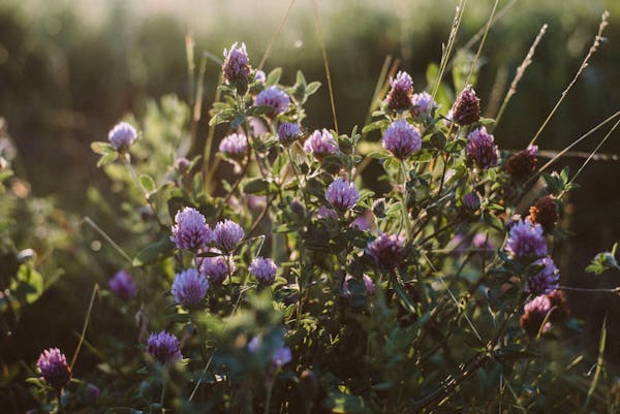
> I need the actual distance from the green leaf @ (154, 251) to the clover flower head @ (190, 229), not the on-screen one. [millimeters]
85 mm.
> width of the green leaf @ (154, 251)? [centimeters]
1 cm.
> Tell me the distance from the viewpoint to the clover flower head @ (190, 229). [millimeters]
553 mm.
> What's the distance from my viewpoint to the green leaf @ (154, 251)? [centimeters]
63 cm.
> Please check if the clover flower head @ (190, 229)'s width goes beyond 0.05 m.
No.
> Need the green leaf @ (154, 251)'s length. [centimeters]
3 cm.
